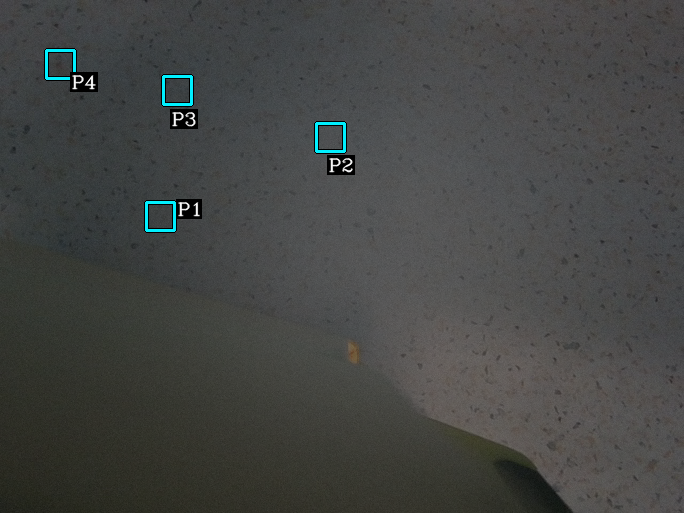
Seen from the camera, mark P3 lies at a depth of 204 mm.
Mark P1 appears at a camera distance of 194 mm.
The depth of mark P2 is 201 mm.
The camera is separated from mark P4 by 205 mm.
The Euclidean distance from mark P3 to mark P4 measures 61 mm.
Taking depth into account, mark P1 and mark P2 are 88 mm apart.
